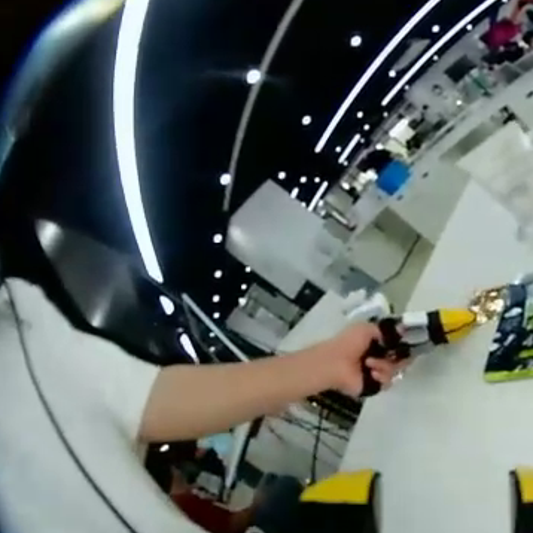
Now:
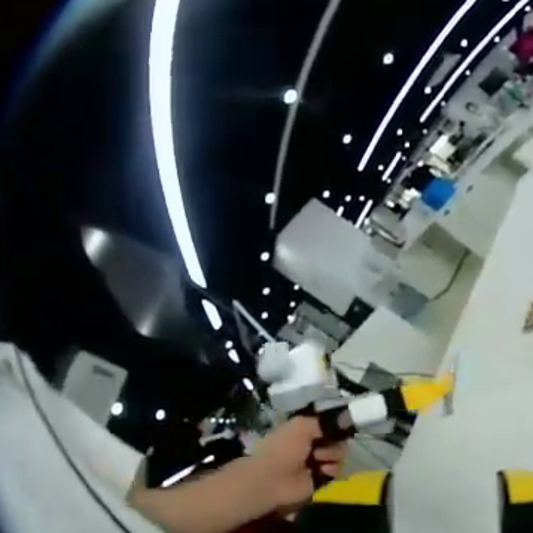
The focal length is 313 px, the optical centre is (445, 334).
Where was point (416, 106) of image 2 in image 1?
[378, 89]
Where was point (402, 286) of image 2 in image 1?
[353, 270]
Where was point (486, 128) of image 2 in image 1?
[447, 114]
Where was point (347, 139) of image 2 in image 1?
[307, 120]
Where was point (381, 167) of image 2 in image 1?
[339, 149]
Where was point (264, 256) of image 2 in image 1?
[217, 238]
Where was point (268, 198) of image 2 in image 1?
[223, 179]
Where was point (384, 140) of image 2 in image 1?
[344, 122]
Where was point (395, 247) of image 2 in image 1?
[347, 231]
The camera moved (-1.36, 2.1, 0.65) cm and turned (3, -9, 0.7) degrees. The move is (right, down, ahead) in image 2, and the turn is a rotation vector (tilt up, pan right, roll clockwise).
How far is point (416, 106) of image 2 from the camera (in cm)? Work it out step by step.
Match in image 1: (378, 89)
Lens distortion: too large to triangulate
Estimated depth ~ 473.5 cm
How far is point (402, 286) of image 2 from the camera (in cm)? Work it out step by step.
Match in image 1: (353, 270)
Lens distortion: small
With the camera's turn undone = (353, 270) rotated by (-3, 9, -0.7) degrees = (404, 290)
Shift in y = 290 - 286 = 4 px, too small to triangulate
Estimated depth ~ 448.3 cm
